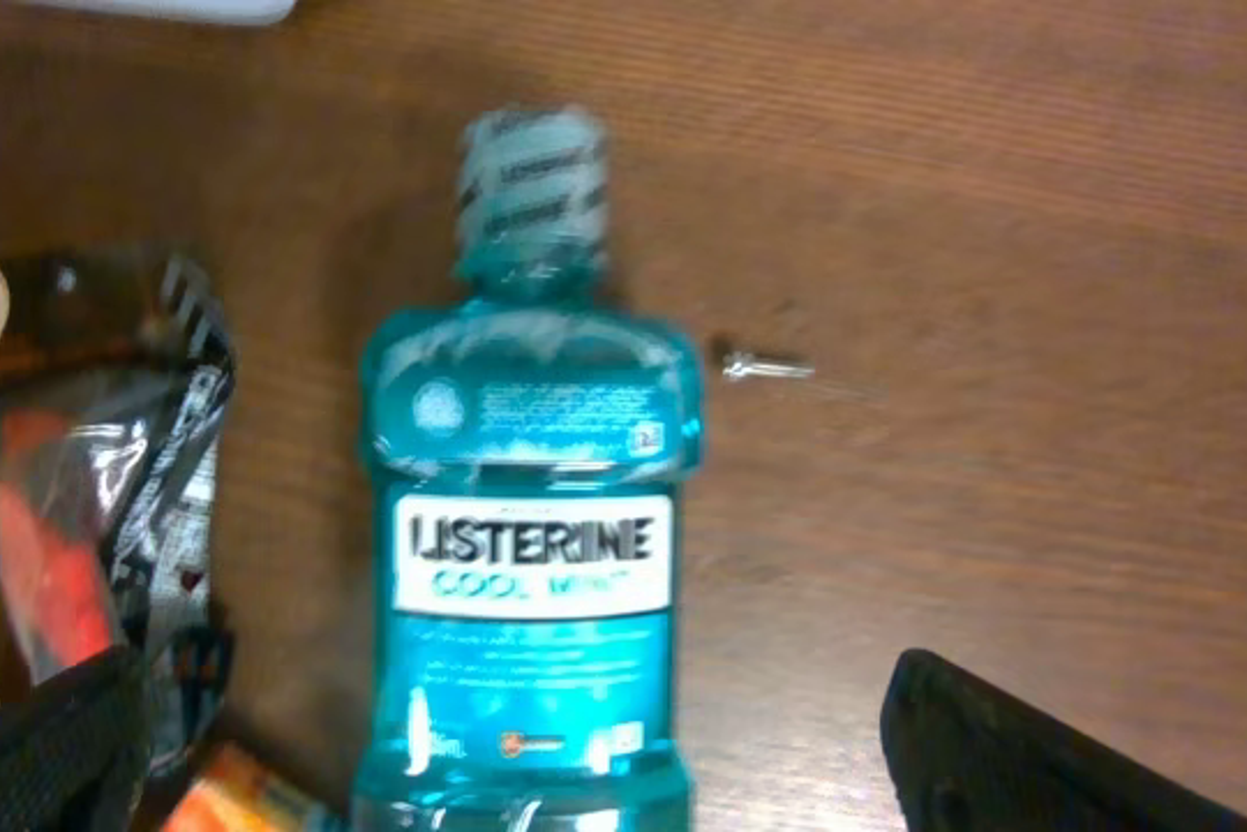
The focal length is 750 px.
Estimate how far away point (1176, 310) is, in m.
0.198
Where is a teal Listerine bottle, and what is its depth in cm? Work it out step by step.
Location: (532, 426)
Endpoints: (370, 468), (686, 474)
Span in pixels = √((686 - 370)² + (474 - 468)²) = 316 px
True span ≈ 6.8 cm
Distance = focal length · true span / span in pixels = 750 · 6.8 / 316 = 16.1 cm
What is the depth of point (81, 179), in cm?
18.6
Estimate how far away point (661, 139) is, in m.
0.192
